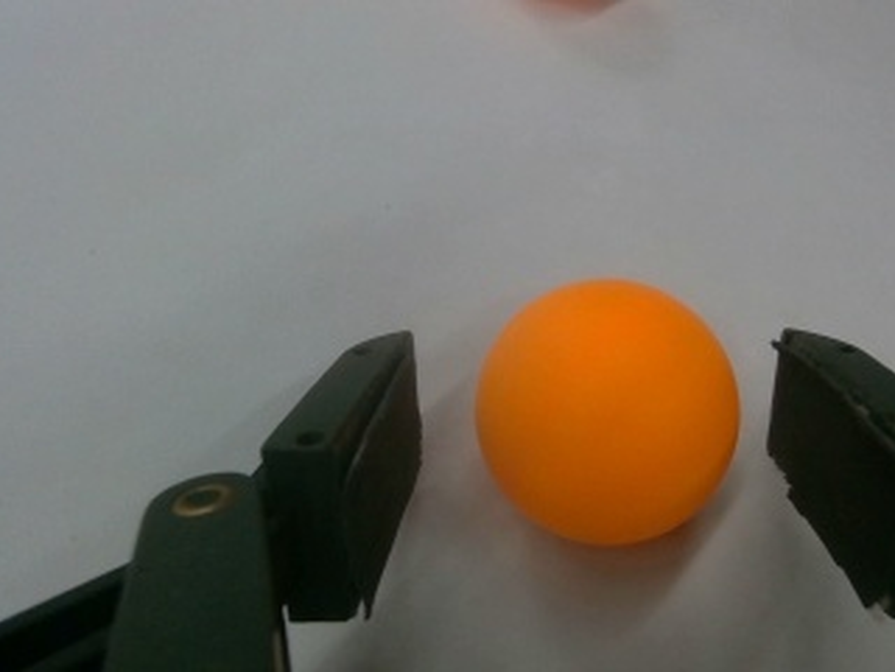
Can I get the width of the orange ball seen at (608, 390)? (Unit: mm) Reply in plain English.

The orange ball seen at (608, 390) has a width of 37 millimeters.

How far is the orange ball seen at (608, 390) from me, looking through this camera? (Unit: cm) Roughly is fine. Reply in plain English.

In this image, the depth of the orange ball seen at (608, 390) is roughly 8 centimeters.

